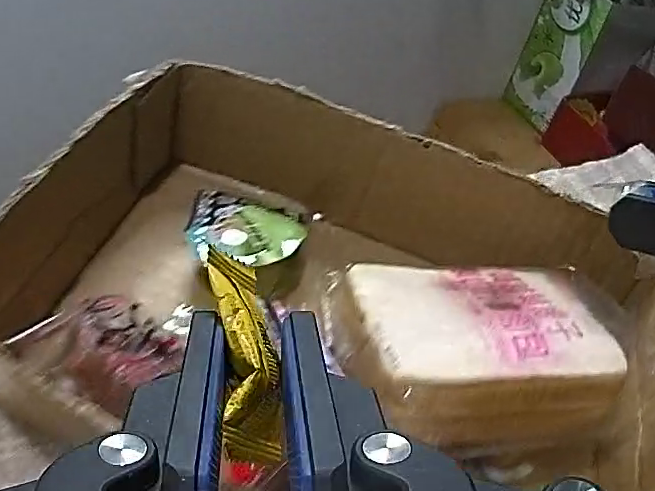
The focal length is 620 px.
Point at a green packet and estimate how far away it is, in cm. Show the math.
Pixel: (249, 232)
Edge pixels: (188, 220), (296, 252)
Span in pixels = √((296 − 188)² + (252 − 220)²) = 113 px
Real span ≈ 4.9 cm
Depth = focal length × real span / span in pixels = 620 × 4.9 / 113 = 26.9 cm
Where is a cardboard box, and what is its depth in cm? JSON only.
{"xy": [364, 149], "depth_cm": 27.2}
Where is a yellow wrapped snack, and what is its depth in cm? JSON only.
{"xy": [245, 356], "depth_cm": 10.6}
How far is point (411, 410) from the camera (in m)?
0.175
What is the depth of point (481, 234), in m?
0.271
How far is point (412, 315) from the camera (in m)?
0.203
